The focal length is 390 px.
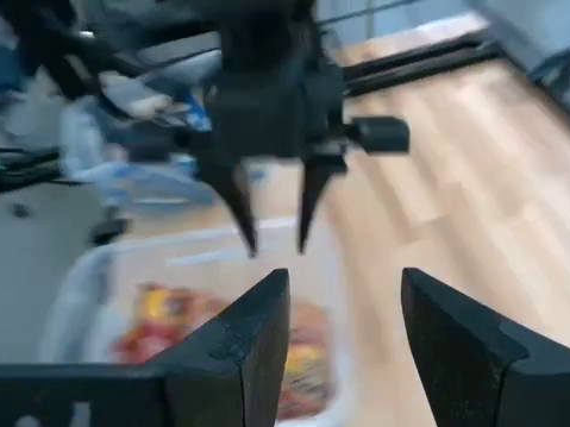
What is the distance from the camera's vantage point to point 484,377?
0.207 ft

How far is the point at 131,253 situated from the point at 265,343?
0.55m

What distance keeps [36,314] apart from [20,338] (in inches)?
3.88

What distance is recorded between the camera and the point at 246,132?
20.2cm

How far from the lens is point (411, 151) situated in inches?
23.51

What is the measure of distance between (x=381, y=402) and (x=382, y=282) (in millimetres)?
139

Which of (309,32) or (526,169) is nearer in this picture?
(309,32)

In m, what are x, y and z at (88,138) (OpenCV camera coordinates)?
(-0.294, -0.113, 0.603)

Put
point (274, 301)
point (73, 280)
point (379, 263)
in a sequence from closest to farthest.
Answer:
point (274, 301) < point (73, 280) < point (379, 263)

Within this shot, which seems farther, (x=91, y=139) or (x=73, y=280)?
(x=91, y=139)

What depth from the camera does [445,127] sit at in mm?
615

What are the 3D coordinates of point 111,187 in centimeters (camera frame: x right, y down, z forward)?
(-23.9, -3.6, 55.3)

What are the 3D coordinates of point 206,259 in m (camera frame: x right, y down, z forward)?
(-0.108, 0.065, 0.548)

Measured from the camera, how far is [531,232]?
46.7 centimetres

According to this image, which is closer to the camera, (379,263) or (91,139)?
(379,263)

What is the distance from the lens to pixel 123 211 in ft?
1.94

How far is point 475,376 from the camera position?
0.07m

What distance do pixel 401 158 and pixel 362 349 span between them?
0.30 m

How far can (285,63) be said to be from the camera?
209mm

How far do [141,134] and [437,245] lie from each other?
38.2cm

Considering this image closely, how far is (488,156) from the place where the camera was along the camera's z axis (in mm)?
559

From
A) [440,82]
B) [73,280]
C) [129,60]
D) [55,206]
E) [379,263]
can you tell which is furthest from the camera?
[55,206]

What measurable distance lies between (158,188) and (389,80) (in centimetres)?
44.9
